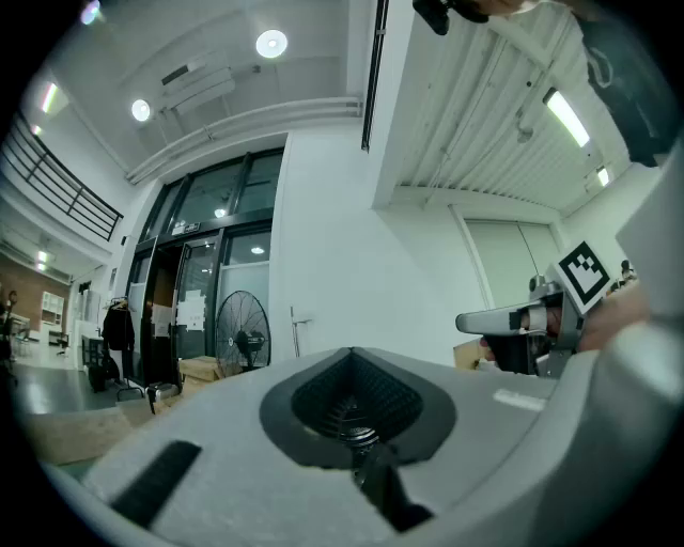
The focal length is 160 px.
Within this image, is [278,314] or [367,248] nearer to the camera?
[278,314]

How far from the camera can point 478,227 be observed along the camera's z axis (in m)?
2.136

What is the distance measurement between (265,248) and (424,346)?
2.273 m

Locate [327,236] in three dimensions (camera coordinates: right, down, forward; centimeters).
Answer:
(-18.4, -36.2, 173.6)

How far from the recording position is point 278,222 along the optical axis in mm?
1781

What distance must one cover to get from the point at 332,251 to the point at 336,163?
1.476 m

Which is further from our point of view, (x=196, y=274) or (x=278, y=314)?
(x=196, y=274)

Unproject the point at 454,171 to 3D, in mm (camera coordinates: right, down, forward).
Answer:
(1427, -1272, 1654)

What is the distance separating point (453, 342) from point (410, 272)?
0.863 meters

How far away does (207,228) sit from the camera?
2.021m

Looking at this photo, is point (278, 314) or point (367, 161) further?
point (367, 161)

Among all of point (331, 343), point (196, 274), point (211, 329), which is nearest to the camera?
point (331, 343)

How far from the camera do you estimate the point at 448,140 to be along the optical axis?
4.162ft

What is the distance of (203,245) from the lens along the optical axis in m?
1.999

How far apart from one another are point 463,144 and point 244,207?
10.659 feet

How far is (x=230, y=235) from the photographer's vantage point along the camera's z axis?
2149 mm

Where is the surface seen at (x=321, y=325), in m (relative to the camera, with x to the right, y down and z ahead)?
(-0.214, 0.517, 1.435)

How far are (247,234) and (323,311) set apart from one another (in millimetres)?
1719

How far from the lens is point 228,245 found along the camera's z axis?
2120 millimetres

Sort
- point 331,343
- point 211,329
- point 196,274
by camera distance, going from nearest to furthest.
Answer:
1. point 331,343
2. point 211,329
3. point 196,274

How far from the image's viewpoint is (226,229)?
2.060 m

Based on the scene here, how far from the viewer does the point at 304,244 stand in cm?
170.1

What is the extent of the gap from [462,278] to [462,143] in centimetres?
153.9
